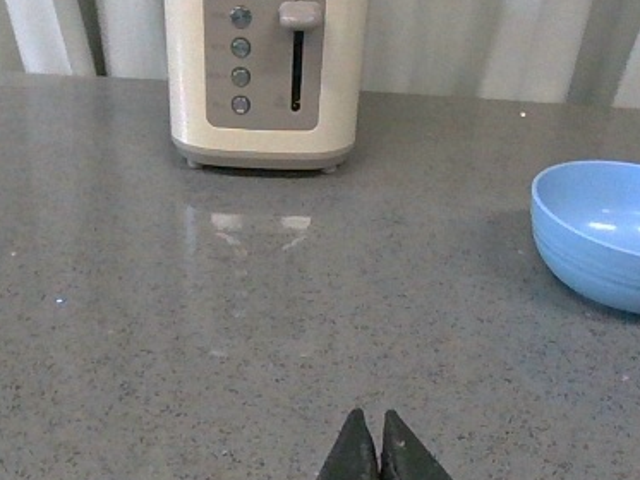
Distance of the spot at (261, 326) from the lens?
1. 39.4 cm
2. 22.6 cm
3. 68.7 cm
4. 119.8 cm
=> 1. 39.4 cm
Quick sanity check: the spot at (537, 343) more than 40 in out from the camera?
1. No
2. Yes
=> 1. No
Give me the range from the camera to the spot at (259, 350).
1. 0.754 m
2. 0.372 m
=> 2. 0.372 m
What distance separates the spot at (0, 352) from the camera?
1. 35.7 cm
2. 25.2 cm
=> 1. 35.7 cm
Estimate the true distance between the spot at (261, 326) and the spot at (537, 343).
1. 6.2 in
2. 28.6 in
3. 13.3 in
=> 1. 6.2 in
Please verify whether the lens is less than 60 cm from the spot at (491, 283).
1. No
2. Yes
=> 2. Yes
